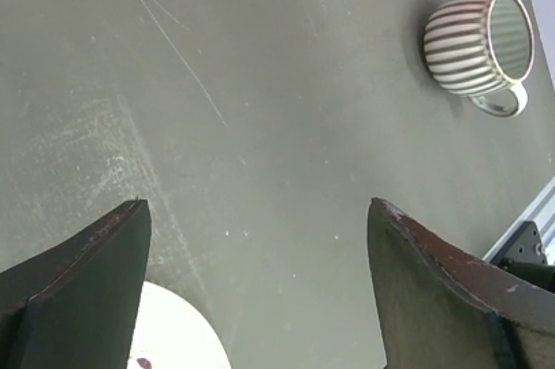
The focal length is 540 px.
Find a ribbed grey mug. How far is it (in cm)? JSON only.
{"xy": [480, 33], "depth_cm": 47.7}
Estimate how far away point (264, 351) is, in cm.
39.5
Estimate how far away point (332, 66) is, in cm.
45.8
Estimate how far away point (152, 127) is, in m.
0.351
